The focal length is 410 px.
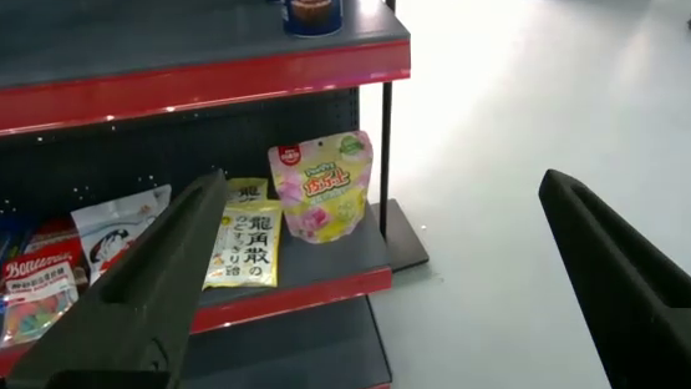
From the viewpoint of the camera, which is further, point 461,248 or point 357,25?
point 461,248

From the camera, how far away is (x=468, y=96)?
6.261 feet

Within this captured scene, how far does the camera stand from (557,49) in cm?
222.8

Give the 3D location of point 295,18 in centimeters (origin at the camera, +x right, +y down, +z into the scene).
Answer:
(-4.9, -17.5, 40.8)

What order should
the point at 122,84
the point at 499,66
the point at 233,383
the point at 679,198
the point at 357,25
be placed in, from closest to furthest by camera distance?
the point at 122,84
the point at 357,25
the point at 233,383
the point at 679,198
the point at 499,66

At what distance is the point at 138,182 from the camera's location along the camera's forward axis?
0.83 m

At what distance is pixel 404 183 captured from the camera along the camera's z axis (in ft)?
5.03

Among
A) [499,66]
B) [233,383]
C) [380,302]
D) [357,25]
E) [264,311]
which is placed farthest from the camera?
[499,66]

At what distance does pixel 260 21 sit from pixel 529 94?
1.79 meters

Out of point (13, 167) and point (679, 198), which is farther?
point (679, 198)

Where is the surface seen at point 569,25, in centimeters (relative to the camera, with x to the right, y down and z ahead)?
(134.1, -100.9, 243.5)

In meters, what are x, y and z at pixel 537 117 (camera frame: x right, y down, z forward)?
(0.857, -0.342, 1.819)

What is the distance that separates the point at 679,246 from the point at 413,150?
3.160 feet

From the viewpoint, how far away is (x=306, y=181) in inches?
26.56

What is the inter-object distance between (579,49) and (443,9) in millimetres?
808

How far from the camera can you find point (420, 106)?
1.85 meters

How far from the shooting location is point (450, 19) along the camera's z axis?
7.956 ft

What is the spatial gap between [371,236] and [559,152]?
1248mm

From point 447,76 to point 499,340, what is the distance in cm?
133.5

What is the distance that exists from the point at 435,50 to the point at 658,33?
1398 millimetres

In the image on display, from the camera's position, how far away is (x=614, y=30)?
2405 mm

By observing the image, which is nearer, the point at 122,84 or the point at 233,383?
the point at 122,84

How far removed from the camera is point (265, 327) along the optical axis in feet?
3.40
